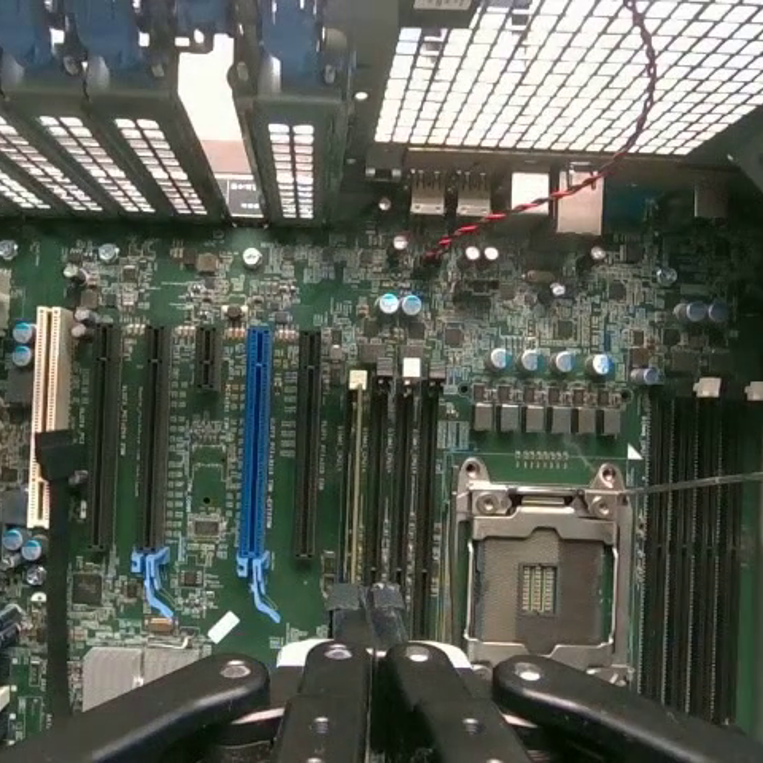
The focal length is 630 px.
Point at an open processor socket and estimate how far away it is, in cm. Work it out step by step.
Location: (544, 580)
Opposite edges: (469, 567), (629, 572)
Apparent size = sqrt((629 - 469)**2 + (572 - 567)**2) = 160 px
Actual size ~ 6.6 cm
Depth = focal length * actual size / apparent size = 630 * 6.6 / 160 = 26.0 cm
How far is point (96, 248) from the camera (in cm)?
25.7
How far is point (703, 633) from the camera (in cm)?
25.3
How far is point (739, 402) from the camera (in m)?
0.254
